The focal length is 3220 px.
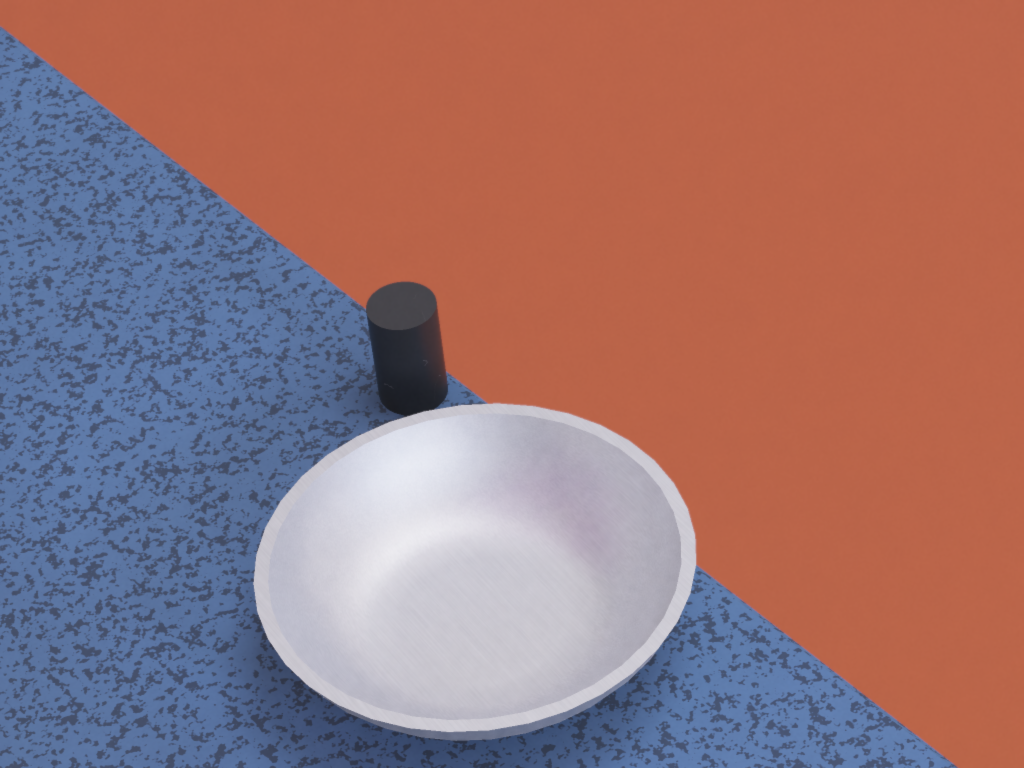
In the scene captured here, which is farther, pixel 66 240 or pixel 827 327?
pixel 827 327

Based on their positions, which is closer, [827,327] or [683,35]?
[827,327]

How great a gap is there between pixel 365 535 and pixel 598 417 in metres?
0.914

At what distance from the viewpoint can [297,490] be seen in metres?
0.681

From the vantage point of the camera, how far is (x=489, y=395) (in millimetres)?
1617

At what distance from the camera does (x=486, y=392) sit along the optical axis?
5.311ft

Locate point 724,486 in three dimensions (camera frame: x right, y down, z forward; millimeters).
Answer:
(103, 50, 1558)

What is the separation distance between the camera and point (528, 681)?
66.2cm

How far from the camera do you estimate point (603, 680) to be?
0.636 metres

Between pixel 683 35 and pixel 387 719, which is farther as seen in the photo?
pixel 683 35

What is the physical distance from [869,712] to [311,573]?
12.0 centimetres

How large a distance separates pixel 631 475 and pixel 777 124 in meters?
1.088

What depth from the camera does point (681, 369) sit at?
5.312ft

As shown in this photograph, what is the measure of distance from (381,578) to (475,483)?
1.18 inches

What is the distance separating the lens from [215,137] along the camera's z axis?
1781 mm

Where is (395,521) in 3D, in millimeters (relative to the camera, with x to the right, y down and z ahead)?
(-25, 30, 692)

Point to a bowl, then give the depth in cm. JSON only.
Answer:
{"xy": [475, 570], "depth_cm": 68.6}

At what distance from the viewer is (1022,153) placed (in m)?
1.716
